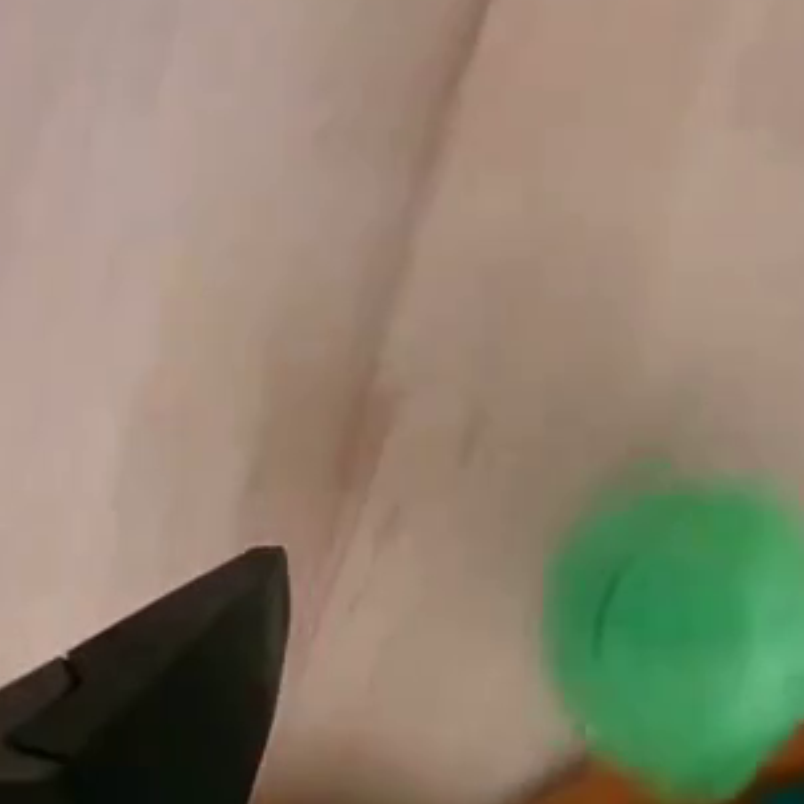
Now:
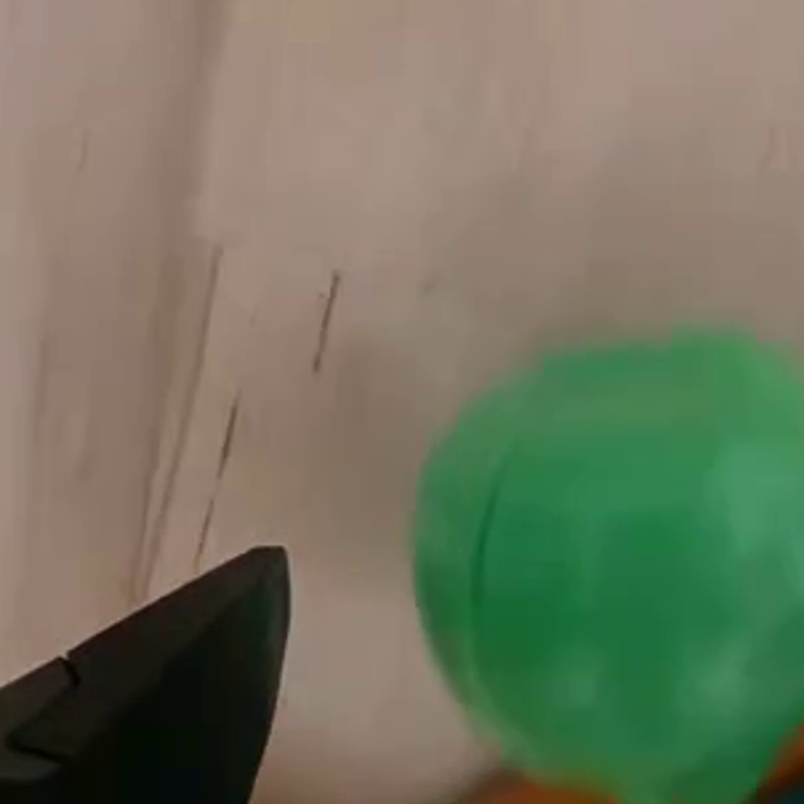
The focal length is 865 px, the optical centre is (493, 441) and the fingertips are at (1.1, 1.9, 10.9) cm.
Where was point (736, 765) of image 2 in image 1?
[738, 767]
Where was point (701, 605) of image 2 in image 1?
[727, 653]
